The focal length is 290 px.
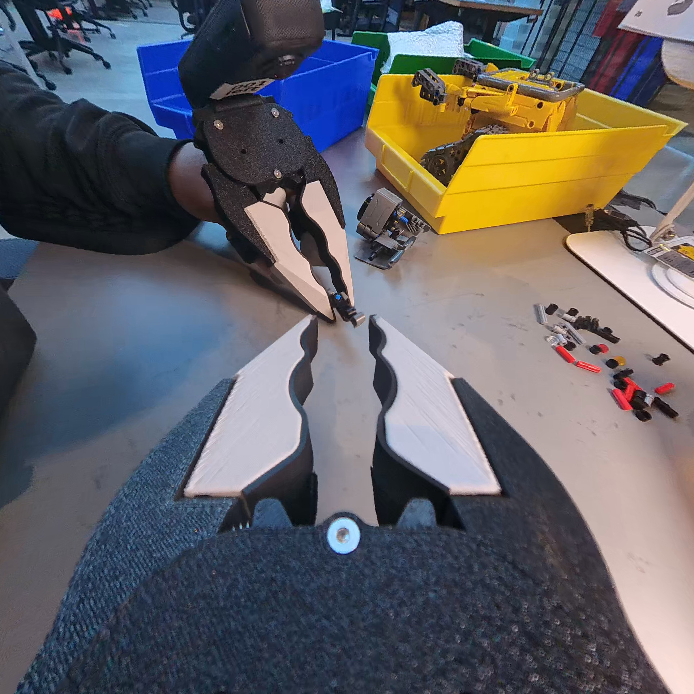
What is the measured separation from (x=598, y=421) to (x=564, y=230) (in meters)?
0.274

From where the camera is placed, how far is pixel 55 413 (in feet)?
0.597

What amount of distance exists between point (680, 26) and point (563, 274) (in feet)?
0.667

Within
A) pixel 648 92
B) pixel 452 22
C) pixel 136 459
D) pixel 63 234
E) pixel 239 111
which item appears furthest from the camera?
pixel 648 92

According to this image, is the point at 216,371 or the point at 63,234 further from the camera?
the point at 63,234

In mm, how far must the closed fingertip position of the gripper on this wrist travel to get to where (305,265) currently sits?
89

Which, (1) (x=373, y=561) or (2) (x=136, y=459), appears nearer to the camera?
(1) (x=373, y=561)

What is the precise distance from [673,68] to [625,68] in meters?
4.985

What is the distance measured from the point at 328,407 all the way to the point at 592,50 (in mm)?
5580

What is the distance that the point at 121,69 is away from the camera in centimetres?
293.9

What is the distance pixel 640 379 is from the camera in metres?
0.231

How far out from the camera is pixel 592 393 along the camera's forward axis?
220 millimetres

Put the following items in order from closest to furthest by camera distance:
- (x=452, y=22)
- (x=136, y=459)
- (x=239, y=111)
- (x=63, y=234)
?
(x=136, y=459) → (x=239, y=111) → (x=63, y=234) → (x=452, y=22)

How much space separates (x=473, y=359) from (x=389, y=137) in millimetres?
358

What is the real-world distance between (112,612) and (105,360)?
0.702 ft

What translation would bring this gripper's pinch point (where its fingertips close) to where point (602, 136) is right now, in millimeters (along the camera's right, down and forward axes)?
(255, -196, 138)

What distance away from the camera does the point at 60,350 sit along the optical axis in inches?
8.26

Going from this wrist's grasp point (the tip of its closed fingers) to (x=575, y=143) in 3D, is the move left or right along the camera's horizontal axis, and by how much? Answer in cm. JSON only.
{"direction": "right", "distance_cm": 22.5}

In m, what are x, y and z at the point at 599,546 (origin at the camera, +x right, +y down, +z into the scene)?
(0.138, 0.109, 0.159)

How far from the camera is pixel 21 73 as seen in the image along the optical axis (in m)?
0.249

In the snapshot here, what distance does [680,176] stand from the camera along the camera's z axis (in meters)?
2.454

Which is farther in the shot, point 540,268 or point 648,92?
point 648,92

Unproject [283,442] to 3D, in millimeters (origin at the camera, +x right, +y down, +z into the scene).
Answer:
(-16, 24, 73)

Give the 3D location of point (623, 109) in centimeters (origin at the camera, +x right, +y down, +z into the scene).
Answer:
(34.2, -29.4, 36.0)

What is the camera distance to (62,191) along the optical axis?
9.90 inches

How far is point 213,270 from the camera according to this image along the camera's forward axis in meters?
0.274

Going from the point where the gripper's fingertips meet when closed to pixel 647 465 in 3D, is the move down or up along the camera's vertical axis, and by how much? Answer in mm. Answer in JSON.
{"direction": "down", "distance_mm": 91}
